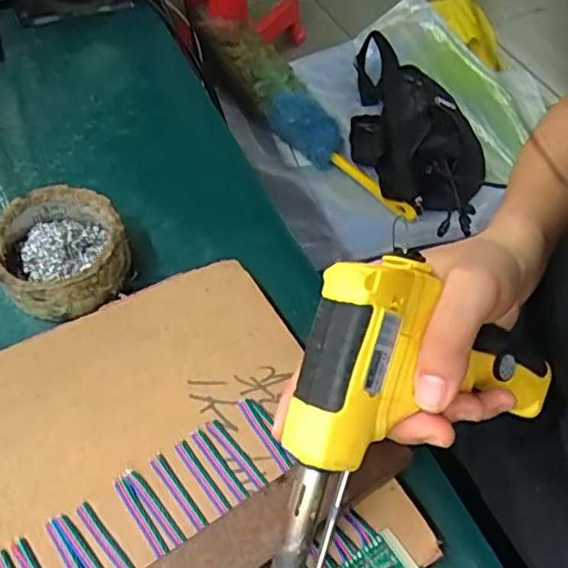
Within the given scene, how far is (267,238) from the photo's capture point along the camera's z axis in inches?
16.50

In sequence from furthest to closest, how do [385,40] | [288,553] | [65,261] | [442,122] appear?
[385,40]
[442,122]
[65,261]
[288,553]

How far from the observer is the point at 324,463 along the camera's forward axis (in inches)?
9.04

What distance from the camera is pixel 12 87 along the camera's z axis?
546 millimetres

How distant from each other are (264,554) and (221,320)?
14.0 cm

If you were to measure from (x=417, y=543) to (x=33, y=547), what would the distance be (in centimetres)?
18.5

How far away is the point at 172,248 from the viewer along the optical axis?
0.417 meters

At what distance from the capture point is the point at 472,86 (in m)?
1.025

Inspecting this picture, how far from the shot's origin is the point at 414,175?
0.872 meters

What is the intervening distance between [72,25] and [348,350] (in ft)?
1.649

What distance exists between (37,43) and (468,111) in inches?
28.47

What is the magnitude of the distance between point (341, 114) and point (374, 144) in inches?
3.34

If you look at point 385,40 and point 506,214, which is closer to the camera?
point 506,214

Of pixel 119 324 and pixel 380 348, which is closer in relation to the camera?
pixel 380 348

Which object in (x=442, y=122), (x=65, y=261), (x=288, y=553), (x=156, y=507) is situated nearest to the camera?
(x=288, y=553)

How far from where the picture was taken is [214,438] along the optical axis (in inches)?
12.63

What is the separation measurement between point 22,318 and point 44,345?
0.047 meters

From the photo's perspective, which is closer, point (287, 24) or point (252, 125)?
point (252, 125)

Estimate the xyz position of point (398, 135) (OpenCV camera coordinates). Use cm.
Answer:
(18.1, -23.4, 94.7)

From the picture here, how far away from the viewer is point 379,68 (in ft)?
3.725

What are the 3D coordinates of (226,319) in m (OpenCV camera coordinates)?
(-0.035, 0.022, 0.364)

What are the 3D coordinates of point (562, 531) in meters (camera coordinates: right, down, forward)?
(0.158, 0.141, 0.341)

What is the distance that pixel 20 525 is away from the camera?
0.967 ft
